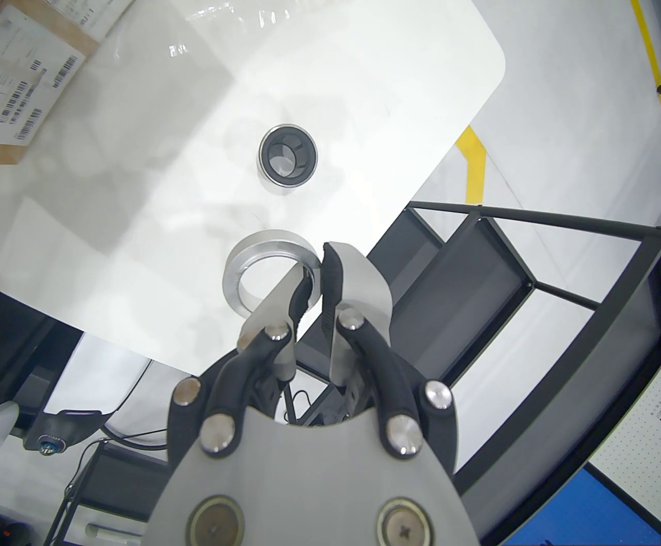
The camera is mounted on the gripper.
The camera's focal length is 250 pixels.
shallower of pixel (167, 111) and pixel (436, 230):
Pixel (167, 111).
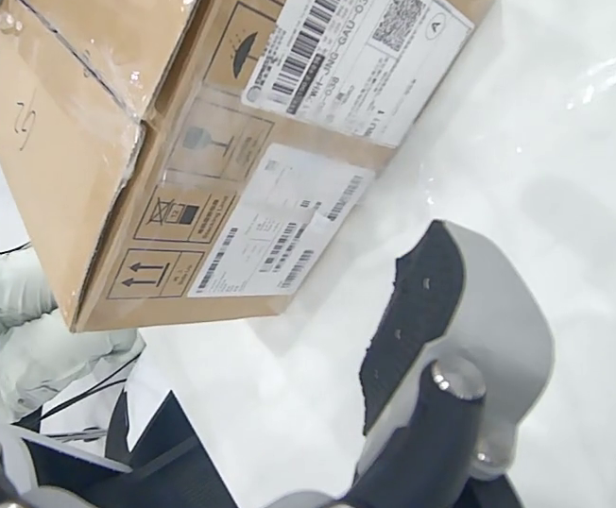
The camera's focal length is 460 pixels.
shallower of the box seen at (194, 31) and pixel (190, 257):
The box seen at (194, 31).
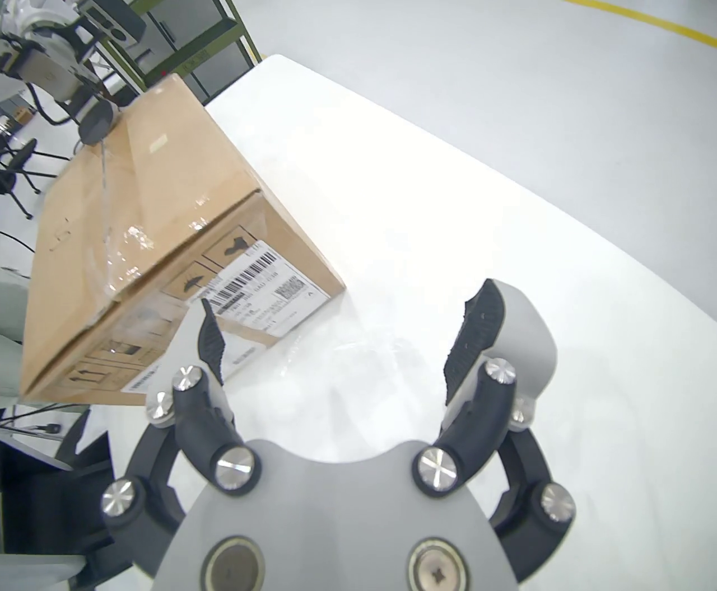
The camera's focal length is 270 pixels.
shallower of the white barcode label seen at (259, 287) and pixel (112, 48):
The white barcode label seen at (259, 287).
